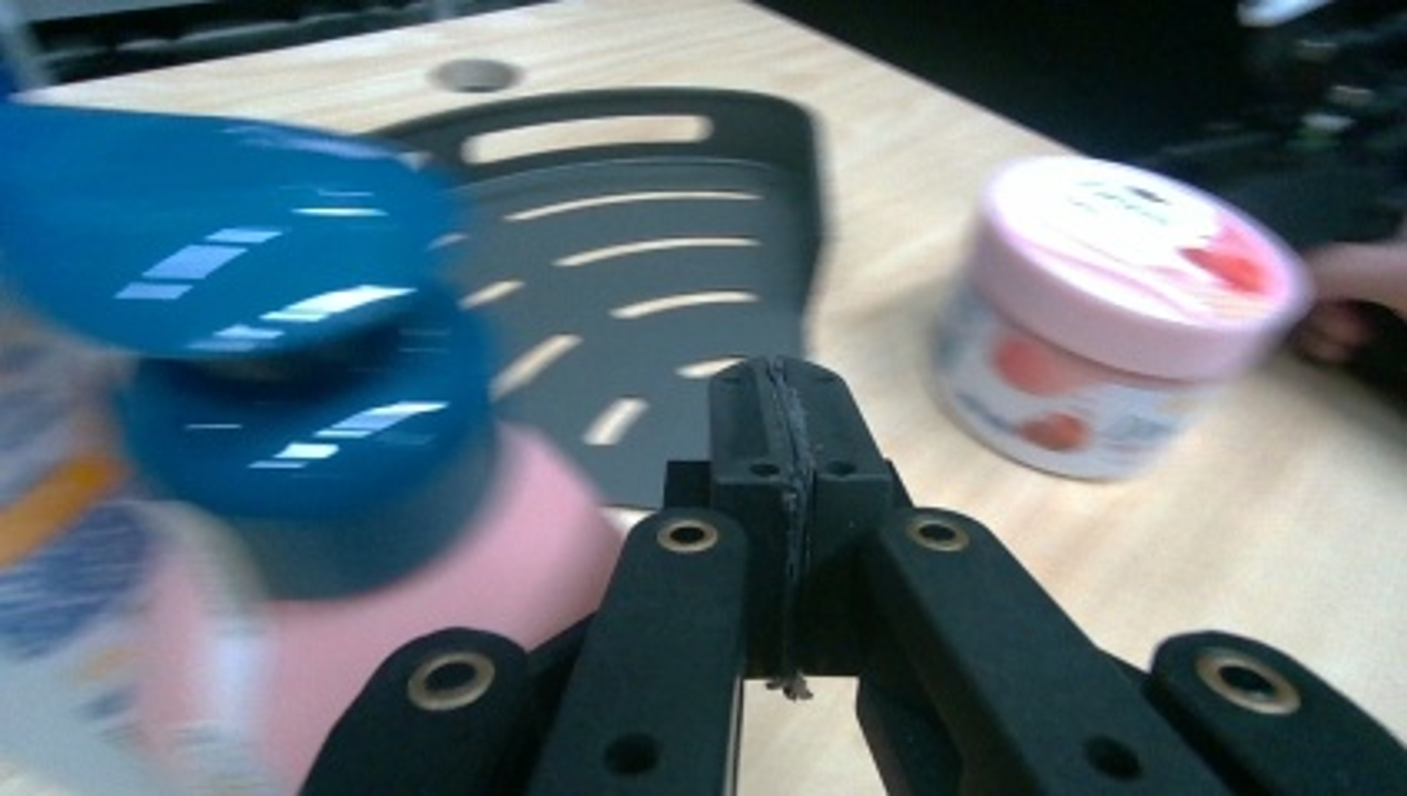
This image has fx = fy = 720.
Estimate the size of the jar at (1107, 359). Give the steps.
Actual size ~ 10.7 cm
Opposite edges: (1068, 474), (1169, 179)
Apparent size = sqrt((1169 - 1068)**2 + (474 - 179)**2) = 312 px
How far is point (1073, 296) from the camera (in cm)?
20.5
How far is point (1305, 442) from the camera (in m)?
0.28
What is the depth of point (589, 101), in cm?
33.1
